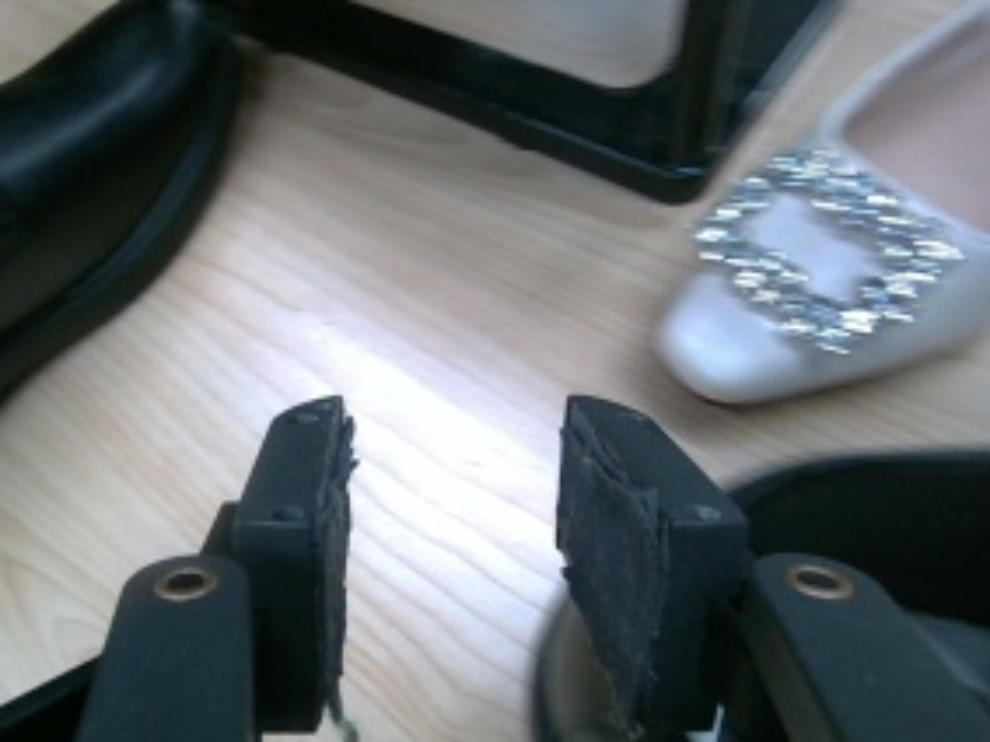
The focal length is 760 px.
- Let's figure out how wide the jewelled buckle is.
- The estimated width of the jewelled buckle is 2.2 inches.
